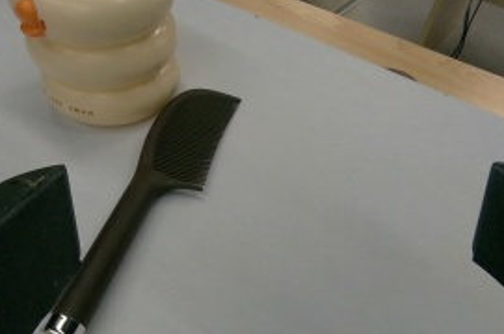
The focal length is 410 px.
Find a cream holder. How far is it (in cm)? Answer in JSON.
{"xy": [92, 6], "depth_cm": 23.7}
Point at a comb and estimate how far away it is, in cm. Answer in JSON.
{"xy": [188, 127], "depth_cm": 30.7}
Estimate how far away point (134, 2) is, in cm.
24.9
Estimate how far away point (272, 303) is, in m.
0.226
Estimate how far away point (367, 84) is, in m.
0.365
